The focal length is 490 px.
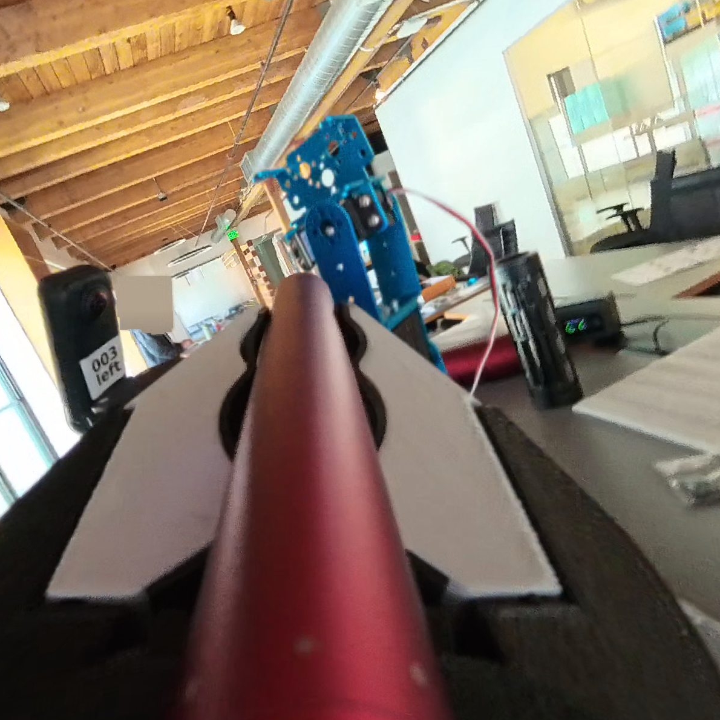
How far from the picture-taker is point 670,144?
169.75 inches

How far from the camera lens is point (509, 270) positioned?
1.848ft

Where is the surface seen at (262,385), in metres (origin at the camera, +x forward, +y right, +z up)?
(0.091, -0.019, -0.005)

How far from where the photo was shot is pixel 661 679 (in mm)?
58

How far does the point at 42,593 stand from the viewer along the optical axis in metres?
0.059

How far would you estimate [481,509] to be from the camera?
2.99 inches

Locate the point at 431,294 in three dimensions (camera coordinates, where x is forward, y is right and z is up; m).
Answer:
(3.511, 0.468, 0.457)

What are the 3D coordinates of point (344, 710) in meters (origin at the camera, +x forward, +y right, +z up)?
(0.045, -0.002, -0.032)

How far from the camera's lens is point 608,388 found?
58.7 cm

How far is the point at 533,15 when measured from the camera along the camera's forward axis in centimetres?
473.3

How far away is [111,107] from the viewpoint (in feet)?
13.379

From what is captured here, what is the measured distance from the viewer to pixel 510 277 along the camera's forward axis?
567 millimetres
